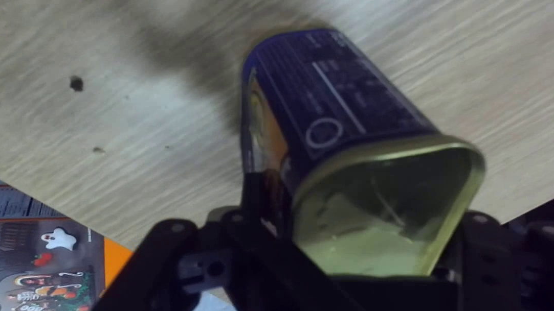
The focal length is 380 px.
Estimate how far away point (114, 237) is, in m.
0.194
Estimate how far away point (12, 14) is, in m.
0.116
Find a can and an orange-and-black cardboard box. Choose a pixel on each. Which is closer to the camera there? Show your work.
Can: pixel (373, 179), depth ≈ 10.3 cm
Orange-and-black cardboard box: pixel (29, 266), depth ≈ 38.2 cm
Comparison: 10.3 < 38.2
Closer: can
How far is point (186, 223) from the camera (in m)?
0.115
